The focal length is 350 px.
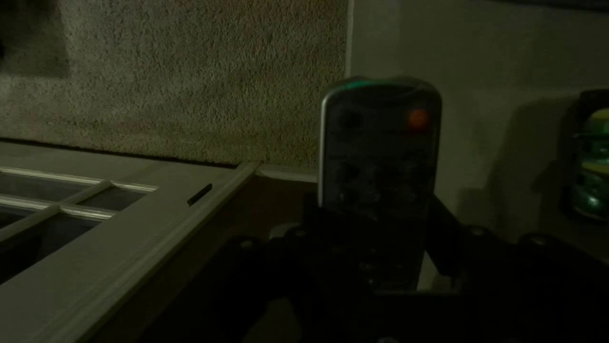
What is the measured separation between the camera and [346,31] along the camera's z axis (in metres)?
0.869

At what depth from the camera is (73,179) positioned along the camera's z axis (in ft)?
3.023

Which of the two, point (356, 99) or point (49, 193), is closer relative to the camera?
point (356, 99)

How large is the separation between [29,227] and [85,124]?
51.9cm

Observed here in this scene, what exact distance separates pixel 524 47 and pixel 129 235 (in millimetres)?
672

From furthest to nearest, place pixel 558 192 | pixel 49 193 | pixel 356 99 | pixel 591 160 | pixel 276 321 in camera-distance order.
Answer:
pixel 49 193 > pixel 276 321 > pixel 558 192 > pixel 591 160 > pixel 356 99

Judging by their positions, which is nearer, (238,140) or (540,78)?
(540,78)

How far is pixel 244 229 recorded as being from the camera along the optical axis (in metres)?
0.700

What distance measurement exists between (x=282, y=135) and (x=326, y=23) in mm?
313

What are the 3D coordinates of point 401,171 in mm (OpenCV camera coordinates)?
(37, -1, 136)

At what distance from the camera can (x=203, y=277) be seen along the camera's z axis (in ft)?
0.328

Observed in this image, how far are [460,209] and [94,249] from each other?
2.010 ft

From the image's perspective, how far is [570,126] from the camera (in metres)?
0.183

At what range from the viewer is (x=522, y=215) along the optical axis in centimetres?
20.7

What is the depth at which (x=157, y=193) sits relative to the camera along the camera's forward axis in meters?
0.833

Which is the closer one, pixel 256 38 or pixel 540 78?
pixel 540 78

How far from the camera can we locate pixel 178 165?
103.2cm

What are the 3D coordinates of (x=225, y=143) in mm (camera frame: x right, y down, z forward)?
(-242, -89, 1036)

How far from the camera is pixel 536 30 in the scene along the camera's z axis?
0.173 meters

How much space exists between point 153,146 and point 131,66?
0.240 metres

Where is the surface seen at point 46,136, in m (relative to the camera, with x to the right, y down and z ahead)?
(-0.866, -0.124, 1.165)

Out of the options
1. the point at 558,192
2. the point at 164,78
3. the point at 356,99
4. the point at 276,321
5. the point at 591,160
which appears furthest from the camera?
the point at 164,78
